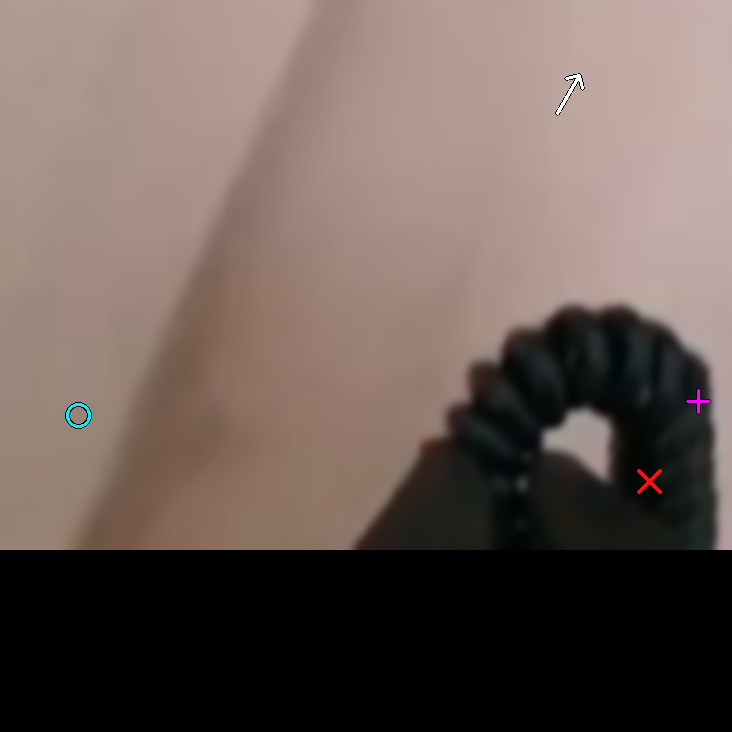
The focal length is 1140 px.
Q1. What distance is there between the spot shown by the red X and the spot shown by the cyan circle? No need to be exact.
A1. 3 inches

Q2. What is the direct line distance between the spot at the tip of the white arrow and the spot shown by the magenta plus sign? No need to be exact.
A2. 2 inches

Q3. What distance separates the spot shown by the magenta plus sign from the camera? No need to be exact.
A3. 4 inches

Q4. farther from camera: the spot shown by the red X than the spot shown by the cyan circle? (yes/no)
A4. no

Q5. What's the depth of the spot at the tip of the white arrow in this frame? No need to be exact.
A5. 6 inches

